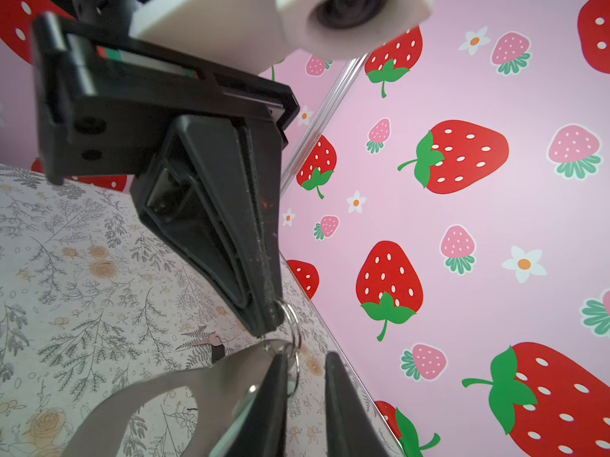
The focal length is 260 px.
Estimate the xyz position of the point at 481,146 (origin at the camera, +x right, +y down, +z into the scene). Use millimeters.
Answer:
(387, -169, 556)

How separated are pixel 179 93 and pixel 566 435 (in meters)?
0.661

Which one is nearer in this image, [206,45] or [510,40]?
[206,45]

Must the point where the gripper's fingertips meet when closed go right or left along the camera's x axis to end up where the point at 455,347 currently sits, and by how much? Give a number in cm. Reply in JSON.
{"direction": "right", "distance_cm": 30.7}

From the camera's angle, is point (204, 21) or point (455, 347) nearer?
point (204, 21)

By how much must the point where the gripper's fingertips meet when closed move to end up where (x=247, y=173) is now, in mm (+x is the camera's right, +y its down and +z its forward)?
(-22, -69, 7)

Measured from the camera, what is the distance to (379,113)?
0.736m

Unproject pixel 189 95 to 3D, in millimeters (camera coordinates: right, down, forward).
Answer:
(-40, -43, 87)

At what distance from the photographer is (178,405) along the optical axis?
1.150 ft

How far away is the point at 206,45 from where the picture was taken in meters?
0.098

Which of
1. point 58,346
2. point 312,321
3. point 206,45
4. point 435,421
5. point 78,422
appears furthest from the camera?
point 312,321

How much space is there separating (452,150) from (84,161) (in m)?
0.672

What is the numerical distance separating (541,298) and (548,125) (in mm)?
309

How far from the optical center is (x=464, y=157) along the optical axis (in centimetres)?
57.4

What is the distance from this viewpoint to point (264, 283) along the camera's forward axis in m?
0.101

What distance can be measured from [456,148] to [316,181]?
16.17 inches

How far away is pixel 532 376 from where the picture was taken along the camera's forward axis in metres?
0.446

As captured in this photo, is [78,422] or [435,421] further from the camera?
[435,421]

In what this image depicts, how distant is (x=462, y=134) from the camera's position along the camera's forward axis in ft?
1.916

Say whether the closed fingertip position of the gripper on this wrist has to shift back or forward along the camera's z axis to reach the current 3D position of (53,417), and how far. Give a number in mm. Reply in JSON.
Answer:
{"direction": "forward", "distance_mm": 178}

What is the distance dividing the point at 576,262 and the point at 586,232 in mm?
51

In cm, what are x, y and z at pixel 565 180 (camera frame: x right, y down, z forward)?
(47.1, -8.2, 45.8)

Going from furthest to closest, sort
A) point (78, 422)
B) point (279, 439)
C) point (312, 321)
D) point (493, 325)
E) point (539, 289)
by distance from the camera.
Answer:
1. point (312, 321)
2. point (493, 325)
3. point (539, 289)
4. point (78, 422)
5. point (279, 439)

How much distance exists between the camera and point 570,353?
0.422 meters

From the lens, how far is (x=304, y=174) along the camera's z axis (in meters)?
0.891

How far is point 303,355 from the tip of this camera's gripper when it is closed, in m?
0.510

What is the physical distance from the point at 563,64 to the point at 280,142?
0.685 metres
